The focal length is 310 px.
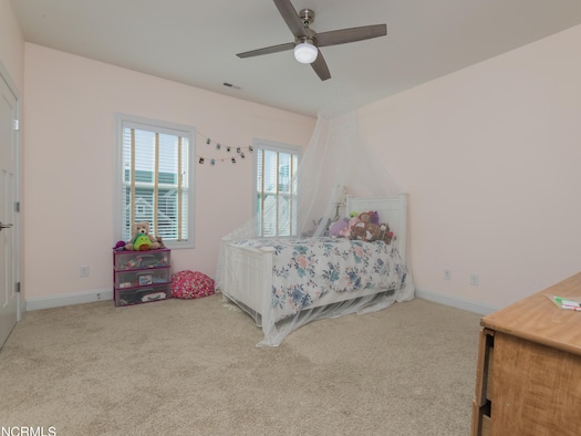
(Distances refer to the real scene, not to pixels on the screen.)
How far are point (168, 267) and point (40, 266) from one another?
1151 mm

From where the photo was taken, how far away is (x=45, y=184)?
10.6 ft

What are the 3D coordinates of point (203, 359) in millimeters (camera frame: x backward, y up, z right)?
(-2163, -963, -588)

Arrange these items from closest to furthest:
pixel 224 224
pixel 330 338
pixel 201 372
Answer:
1. pixel 201 372
2. pixel 330 338
3. pixel 224 224

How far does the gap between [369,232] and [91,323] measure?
110 inches

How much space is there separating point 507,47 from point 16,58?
430cm

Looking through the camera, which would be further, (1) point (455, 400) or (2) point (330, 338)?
(2) point (330, 338)

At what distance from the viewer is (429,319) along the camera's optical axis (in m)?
2.88

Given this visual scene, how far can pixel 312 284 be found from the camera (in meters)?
2.76

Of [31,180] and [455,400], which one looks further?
[31,180]

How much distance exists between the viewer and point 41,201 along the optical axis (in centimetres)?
322

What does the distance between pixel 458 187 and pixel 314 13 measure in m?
2.24

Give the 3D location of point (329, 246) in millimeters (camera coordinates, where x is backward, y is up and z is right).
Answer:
(-2977, -272, 385)

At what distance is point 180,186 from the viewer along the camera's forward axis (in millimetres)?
3928

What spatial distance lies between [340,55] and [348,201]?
1.84 m

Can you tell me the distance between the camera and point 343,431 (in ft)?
4.72

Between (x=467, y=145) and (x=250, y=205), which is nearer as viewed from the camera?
(x=467, y=145)

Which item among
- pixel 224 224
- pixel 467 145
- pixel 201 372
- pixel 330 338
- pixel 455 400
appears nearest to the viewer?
pixel 455 400

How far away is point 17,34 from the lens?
2770 mm

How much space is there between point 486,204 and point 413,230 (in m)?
0.89

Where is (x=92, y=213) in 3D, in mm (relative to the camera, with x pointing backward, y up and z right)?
(-3447, 54, -2090)

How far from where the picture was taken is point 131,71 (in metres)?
3.57

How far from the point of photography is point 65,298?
3.31 metres
